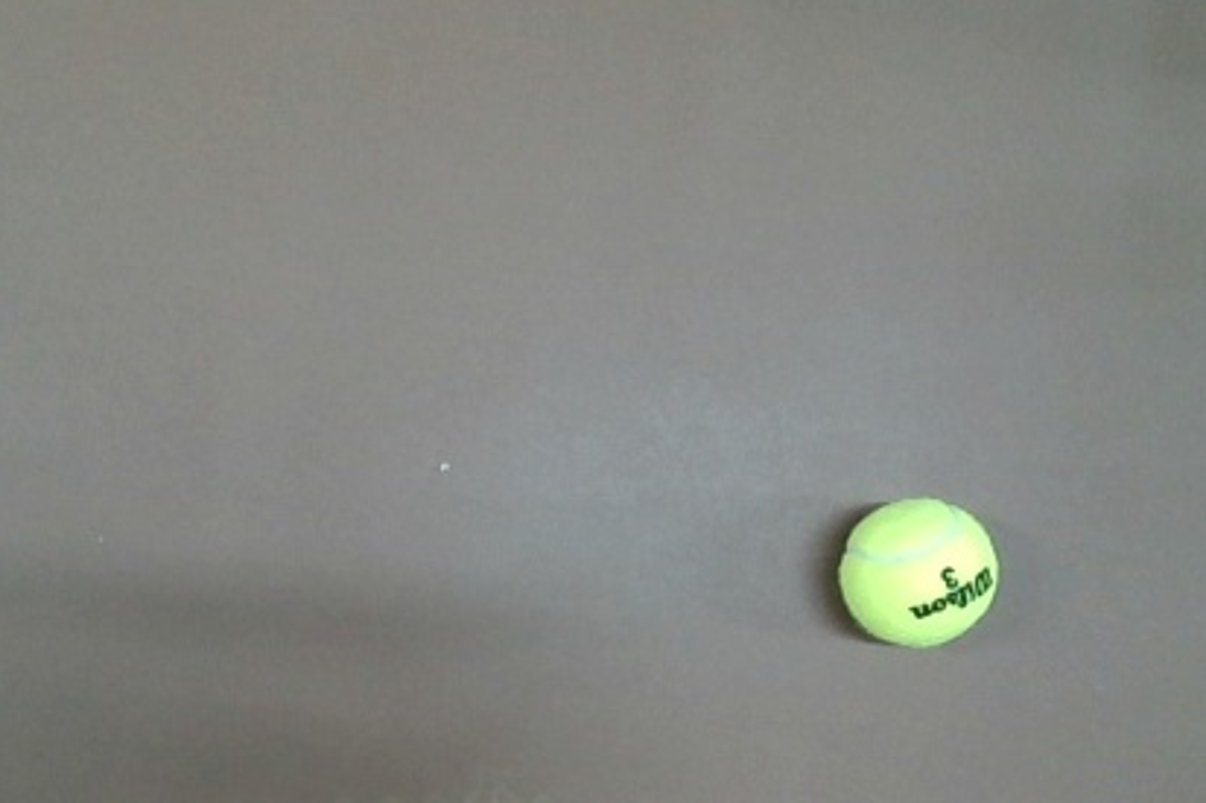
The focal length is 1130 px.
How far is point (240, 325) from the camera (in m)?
0.545
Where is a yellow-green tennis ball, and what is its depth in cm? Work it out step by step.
Location: (921, 556)
Edges: (839, 573), (997, 573)
Size in pixels = 997 - 839 = 158 px
Actual size ~ 6.8 cm
Distance = focal length * actual size / size in pixels = 1130 * 6.8 / 158 = 48.6 cm
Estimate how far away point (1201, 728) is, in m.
0.555
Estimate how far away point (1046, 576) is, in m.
0.552
